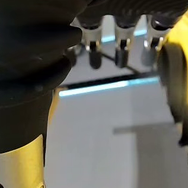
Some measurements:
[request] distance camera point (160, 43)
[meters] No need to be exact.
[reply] 0.16 m
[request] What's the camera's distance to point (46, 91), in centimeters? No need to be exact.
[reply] 7 cm
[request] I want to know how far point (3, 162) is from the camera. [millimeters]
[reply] 86 mm
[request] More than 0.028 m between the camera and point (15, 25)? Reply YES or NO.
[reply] YES
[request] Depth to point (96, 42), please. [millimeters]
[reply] 165 mm
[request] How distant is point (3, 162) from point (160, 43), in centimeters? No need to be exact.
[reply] 15 cm
